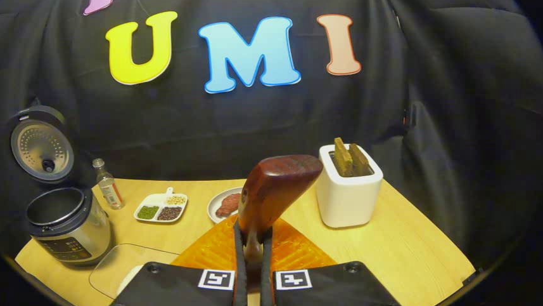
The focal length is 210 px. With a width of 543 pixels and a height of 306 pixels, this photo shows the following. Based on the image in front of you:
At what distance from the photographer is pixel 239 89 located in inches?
27.81

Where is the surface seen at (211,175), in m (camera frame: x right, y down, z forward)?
(-0.250, 0.112, 0.824)

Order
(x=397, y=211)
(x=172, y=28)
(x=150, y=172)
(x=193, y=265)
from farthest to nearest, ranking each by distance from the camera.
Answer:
(x=150, y=172)
(x=172, y=28)
(x=397, y=211)
(x=193, y=265)

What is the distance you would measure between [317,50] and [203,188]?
74.0cm

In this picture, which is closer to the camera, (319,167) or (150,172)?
(319,167)

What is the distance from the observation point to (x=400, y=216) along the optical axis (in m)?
0.43

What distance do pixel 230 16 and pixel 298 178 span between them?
796 millimetres

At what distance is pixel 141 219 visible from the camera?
468mm

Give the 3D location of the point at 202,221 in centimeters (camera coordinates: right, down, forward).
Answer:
(-18.2, 21.9, 50.3)

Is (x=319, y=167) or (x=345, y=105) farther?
(x=345, y=105)

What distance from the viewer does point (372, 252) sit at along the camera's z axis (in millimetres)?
347

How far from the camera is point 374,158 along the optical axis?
914 millimetres

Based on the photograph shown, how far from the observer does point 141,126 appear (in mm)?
684

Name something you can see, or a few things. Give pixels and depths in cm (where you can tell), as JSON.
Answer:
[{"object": "wooden spoon", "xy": [276, 190], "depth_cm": 8.7}, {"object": "wooden table", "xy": [417, 251]}, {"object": "small bottle", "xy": [106, 184], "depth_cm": 46.9}, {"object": "sectioned dish", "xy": [160, 210], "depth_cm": 52.1}, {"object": "open rice cooker", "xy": [67, 225]}]

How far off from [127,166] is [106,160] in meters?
0.12

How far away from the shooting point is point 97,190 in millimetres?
602

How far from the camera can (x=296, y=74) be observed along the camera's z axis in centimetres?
72.0

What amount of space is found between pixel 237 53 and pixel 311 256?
0.75 m
